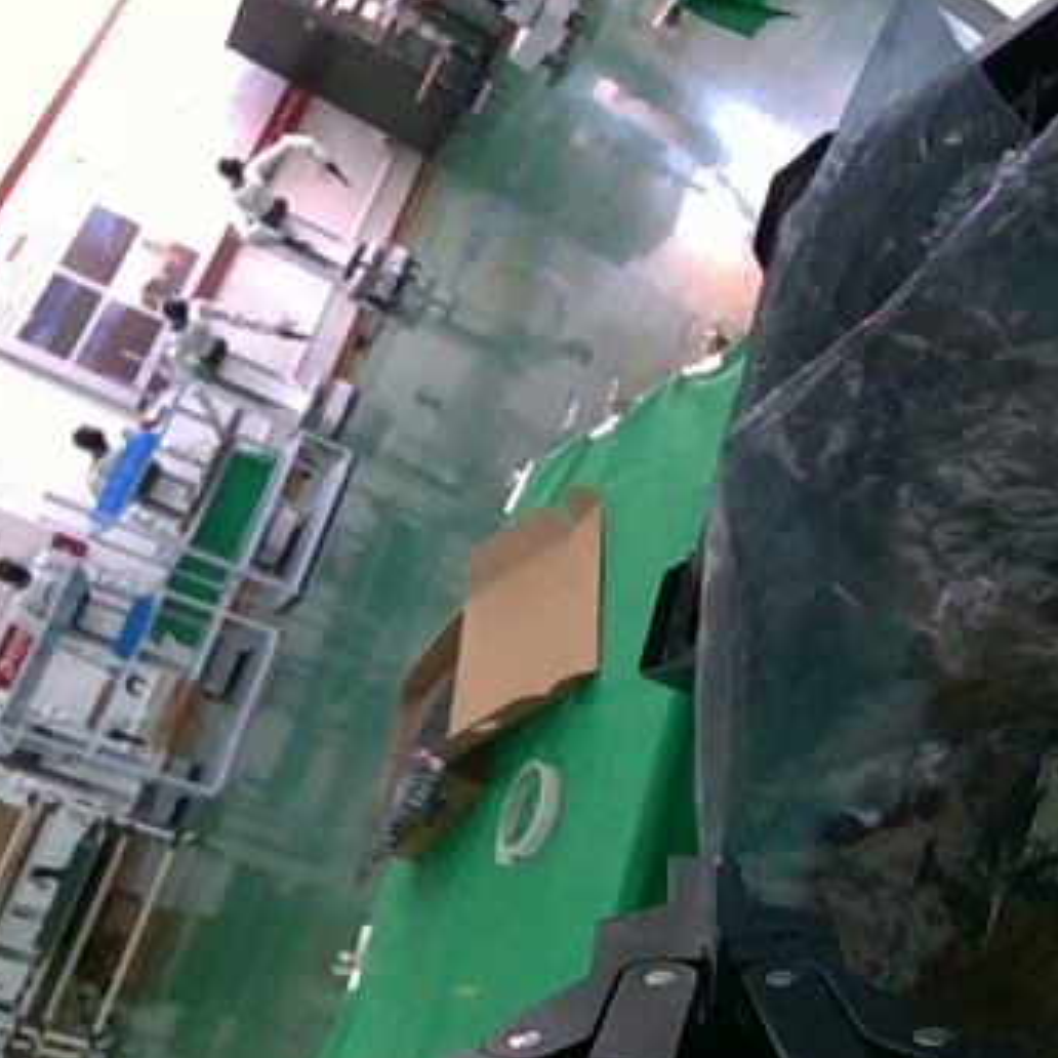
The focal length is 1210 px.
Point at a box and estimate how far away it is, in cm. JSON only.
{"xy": [521, 644], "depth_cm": 120.7}
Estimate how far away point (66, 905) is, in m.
5.669
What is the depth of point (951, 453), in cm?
21.1
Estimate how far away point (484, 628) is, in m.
1.276
